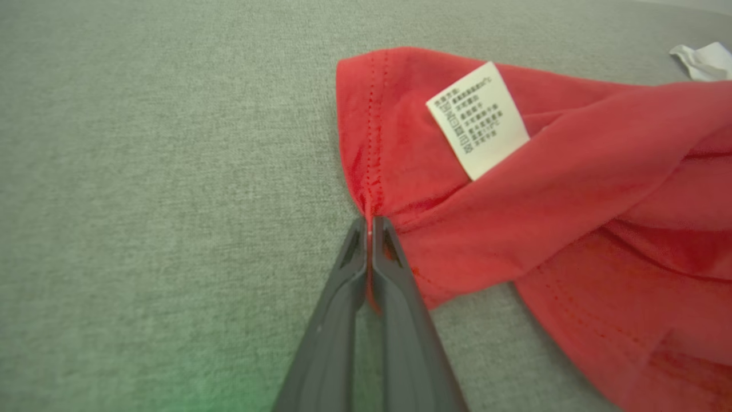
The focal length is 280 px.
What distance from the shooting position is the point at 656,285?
96 mm

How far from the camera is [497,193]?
0.097 m

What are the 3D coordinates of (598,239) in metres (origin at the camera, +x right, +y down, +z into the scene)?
(0.090, 0.008, 0.104)

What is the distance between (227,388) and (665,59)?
31.8cm

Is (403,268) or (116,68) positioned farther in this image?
(116,68)

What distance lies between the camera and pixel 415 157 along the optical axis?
10.8 centimetres

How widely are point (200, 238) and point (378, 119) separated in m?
0.079

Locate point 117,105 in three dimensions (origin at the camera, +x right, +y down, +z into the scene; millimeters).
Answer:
(-111, -51, 119)

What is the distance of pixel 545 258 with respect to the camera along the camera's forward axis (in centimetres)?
9.8

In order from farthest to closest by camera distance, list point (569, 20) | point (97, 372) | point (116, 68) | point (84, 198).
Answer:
point (569, 20), point (116, 68), point (84, 198), point (97, 372)

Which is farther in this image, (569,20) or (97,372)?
(569,20)

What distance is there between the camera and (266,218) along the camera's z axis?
0.098 m

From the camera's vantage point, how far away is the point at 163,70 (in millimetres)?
132

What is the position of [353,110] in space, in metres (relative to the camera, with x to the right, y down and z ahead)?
(-0.005, -0.044, 0.113)

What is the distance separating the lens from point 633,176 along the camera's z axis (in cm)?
8.9

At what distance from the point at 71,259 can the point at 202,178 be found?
0.049m

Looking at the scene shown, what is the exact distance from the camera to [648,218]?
0.096 meters

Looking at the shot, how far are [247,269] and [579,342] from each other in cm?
11.0

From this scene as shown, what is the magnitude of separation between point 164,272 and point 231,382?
4.1 cm

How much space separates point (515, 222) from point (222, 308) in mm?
101

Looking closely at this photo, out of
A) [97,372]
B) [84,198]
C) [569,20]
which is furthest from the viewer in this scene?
[569,20]

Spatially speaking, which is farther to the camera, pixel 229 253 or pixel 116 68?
pixel 116 68

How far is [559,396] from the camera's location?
82 millimetres
